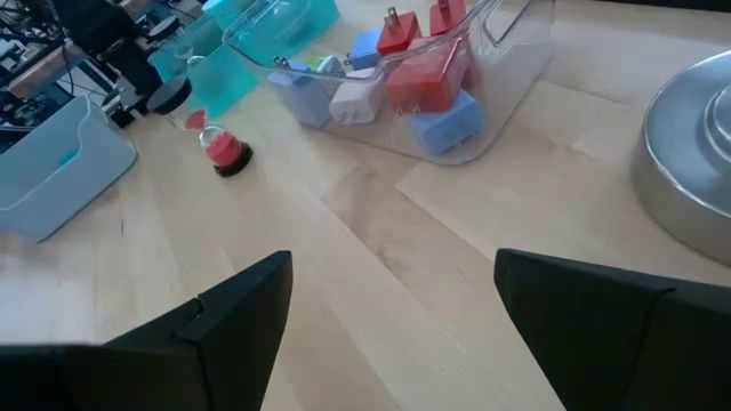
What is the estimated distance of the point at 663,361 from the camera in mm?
55

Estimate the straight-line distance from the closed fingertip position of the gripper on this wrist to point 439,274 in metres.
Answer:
0.128

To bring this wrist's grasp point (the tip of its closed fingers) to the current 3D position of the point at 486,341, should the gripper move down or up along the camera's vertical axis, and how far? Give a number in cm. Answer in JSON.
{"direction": "down", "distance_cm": 5.5}

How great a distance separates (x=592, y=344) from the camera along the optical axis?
2.73 inches

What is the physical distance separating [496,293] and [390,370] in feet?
0.242

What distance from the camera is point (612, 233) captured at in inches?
7.91

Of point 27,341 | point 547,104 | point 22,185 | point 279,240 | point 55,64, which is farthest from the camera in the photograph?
point 55,64

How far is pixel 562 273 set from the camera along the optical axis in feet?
0.258

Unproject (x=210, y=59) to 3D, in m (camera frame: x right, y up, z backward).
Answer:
(-0.191, 0.178, -0.460)

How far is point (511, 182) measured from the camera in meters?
0.247

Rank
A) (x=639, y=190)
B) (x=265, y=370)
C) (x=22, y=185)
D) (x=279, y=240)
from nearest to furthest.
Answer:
1. (x=265, y=370)
2. (x=639, y=190)
3. (x=279, y=240)
4. (x=22, y=185)

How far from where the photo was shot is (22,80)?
151.2cm

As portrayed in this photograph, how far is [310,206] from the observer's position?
1.040ft

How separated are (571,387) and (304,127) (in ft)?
1.172

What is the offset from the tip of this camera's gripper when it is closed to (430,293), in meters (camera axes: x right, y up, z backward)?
(0.030, -0.037, -0.115)

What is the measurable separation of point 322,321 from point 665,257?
0.195 metres

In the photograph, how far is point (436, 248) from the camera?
0.241 meters

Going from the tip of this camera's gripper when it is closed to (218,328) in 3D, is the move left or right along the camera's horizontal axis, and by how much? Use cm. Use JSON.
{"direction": "left", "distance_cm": 3.6}

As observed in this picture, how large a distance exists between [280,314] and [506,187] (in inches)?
7.68

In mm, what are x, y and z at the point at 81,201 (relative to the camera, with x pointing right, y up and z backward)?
(-387, 1, -503)

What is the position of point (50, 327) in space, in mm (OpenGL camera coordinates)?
(-318, -126, -373)

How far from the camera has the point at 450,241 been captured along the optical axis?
0.788ft

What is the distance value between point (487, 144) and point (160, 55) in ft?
1.633

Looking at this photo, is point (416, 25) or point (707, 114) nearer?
point (707, 114)

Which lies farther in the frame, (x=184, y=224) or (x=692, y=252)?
(x=184, y=224)

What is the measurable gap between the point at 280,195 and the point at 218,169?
103 mm
